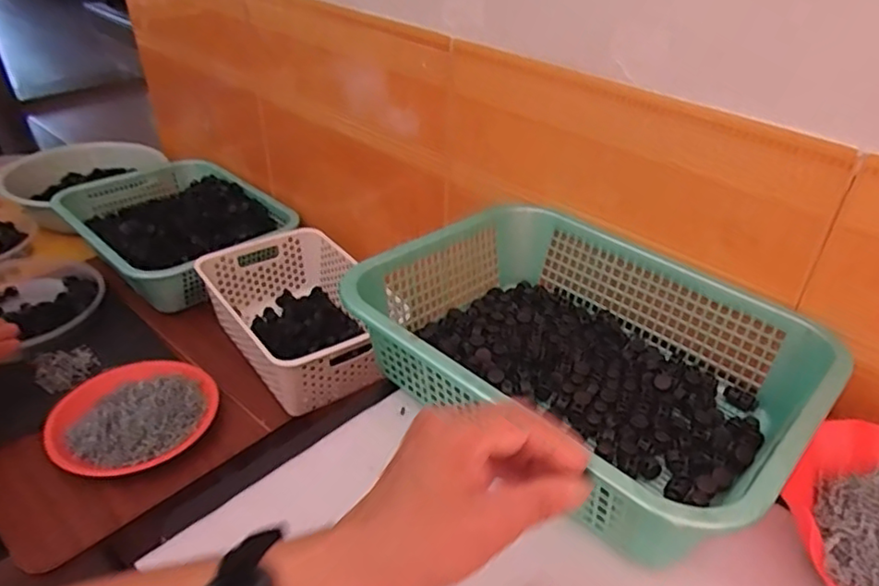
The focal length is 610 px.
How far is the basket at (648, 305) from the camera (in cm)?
56.4
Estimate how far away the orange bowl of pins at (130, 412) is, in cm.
80.5
